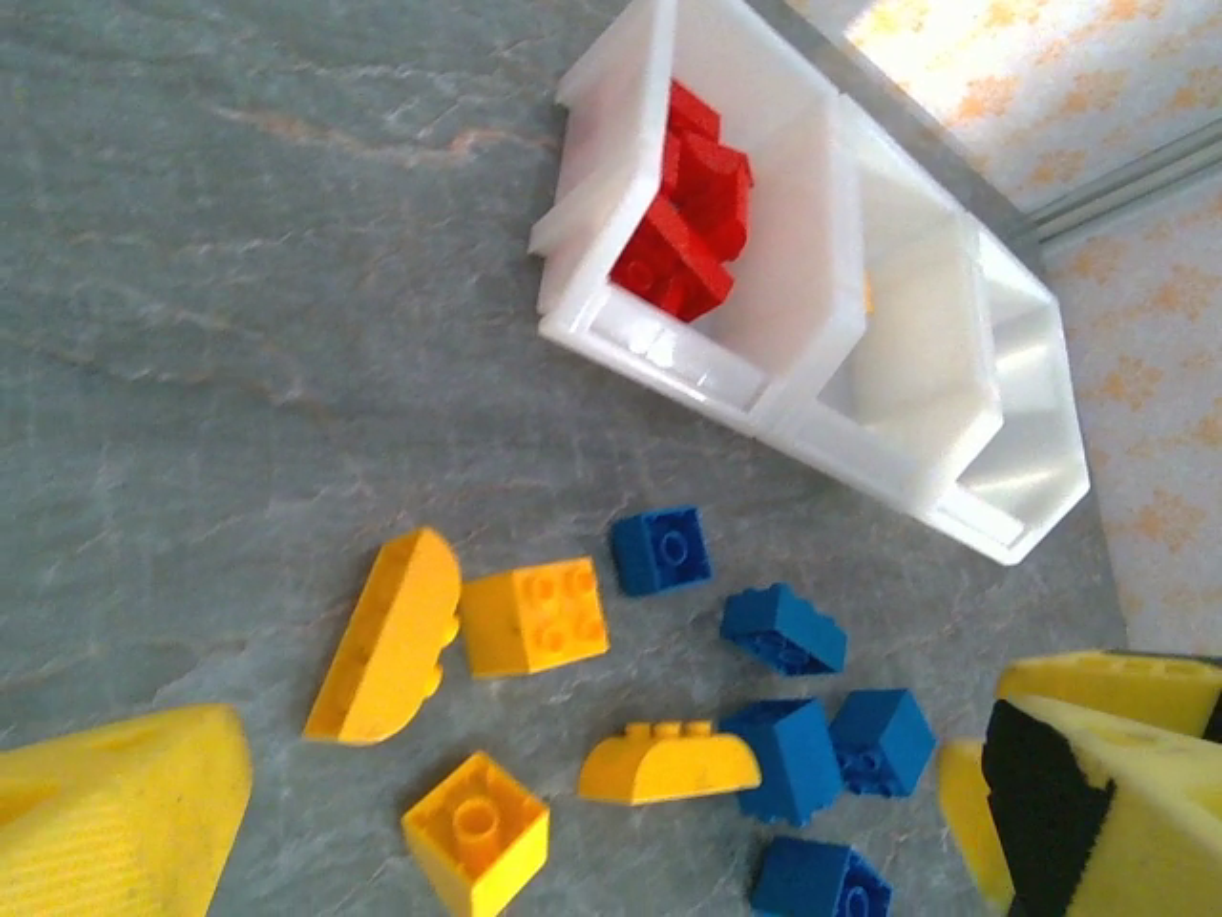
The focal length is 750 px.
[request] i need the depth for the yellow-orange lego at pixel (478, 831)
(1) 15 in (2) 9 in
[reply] 2
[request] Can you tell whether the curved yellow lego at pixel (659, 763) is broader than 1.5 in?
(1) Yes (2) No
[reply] 2
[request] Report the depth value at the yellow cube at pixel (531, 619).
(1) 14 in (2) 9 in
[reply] 2
